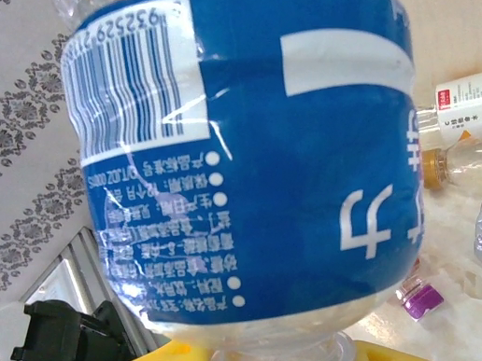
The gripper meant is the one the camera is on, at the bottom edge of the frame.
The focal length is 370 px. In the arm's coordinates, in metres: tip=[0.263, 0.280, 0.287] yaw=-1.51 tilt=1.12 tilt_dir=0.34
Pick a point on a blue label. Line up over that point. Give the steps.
Blue label: pixel (257, 148)
Going straight down, the gripper lands at: (277, 356)
Offset right in the picture ≈ 0.028 m (measured parallel to the ground, though from here the point appears left of the landing spot)
Offset up in the picture ≈ 0.013 m
Picture right, in the arm's axes = (cos(yaw), sin(yaw)) = (cos(-1.51), sin(-1.51)) = (0.061, -0.998)
Picture up, in the arm's axes = (-sin(yaw), cos(yaw)) = (0.998, 0.061)
Move = offset right · picture right + offset up · picture up = 0.028 · (0.061, -0.998) + 0.013 · (0.998, 0.061) = (0.015, -0.027) m
Target = tip + move = (0.263, 0.280) + (0.015, -0.027) = (0.278, 0.253) m
Length of the move = √(0.015² + (-0.027)²) = 0.031 m
Lined up already (within 0.02 m)? 0.031 ≥ 0.02, so no
